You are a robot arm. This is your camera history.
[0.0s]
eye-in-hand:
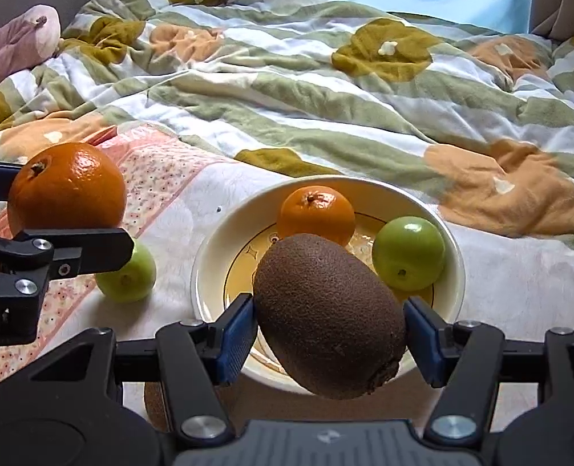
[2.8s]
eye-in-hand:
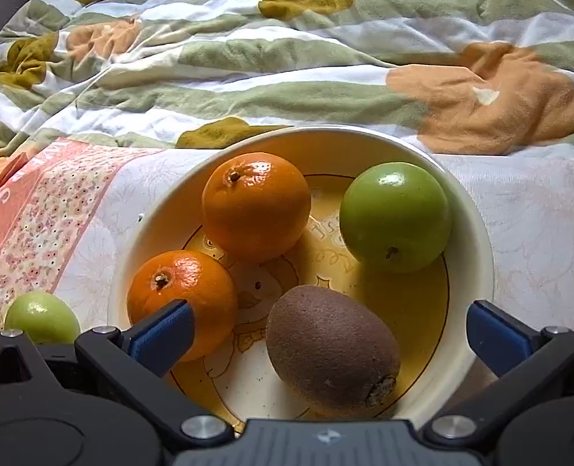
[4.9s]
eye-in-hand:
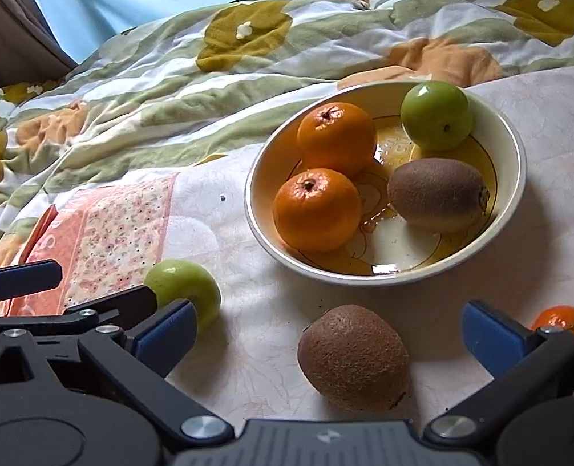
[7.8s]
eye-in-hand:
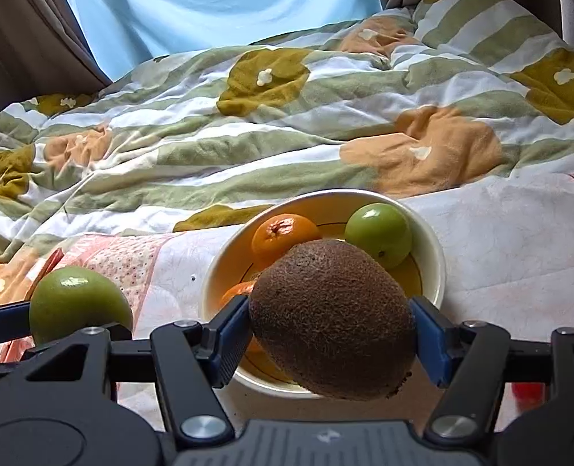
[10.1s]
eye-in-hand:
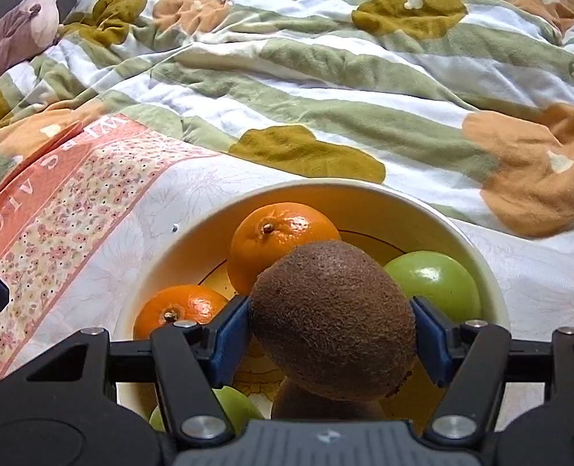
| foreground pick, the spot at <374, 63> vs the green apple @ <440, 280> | the green apple @ <440, 280> |
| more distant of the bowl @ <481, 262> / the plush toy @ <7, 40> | the plush toy |
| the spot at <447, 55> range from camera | 636mm |
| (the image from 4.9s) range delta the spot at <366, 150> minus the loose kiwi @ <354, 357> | 96mm |
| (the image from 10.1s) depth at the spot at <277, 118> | 693mm |
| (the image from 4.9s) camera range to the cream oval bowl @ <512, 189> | 239mm |
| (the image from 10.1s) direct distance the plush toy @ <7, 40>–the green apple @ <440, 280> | 1239mm |
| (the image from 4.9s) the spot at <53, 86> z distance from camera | 1350mm |
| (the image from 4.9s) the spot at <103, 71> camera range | 1178mm |
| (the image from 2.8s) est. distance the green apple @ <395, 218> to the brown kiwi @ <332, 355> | 68mm |
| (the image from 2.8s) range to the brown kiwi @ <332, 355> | 169mm |
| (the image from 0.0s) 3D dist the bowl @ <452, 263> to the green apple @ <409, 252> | 38mm |
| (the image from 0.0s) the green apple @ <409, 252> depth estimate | 292mm |
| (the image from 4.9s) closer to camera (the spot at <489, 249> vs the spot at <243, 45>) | the spot at <489, 249> |
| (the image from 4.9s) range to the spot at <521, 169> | 242mm |
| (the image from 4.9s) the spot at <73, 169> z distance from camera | 892mm |
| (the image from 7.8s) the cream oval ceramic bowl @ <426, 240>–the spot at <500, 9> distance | 885mm |
